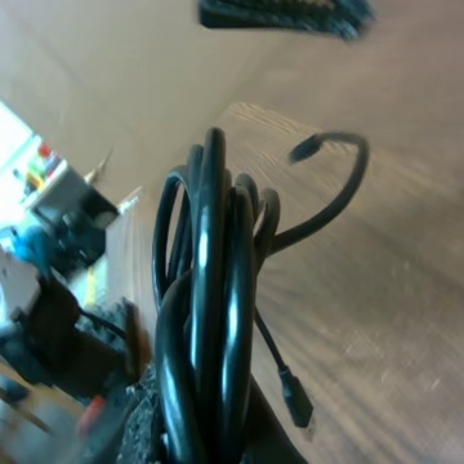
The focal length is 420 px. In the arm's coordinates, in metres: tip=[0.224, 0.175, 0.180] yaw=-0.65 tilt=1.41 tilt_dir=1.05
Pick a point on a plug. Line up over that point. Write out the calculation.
Plug: pixel (300, 407)
Where the gripper would land: below the picture
Gap right in the picture ≈ -0.076 m
Gap up in the picture ≈ 0.116 m
Picture right, in the arm's axes = (cos(yaw), sin(yaw)) = (cos(-0.65), sin(-0.65)) = (0.796, -0.605)
Picture up, in the arm's axes = (-sin(yaw), cos(yaw)) = (0.605, 0.796)
Move = gap right * picture right + gap up * picture up = -0.076 * (0.796, -0.605) + 0.116 * (0.605, 0.796) = (0.010, 0.138) m
New position = tip + move = (0.224, 0.175) + (0.010, 0.138) = (0.234, 0.313) m
Distance to move = sqrt(0.010^2 + 0.138^2) = 0.138 m
Lined up to begin with (within 0.02 m)? 0.138 >= 0.02, so no
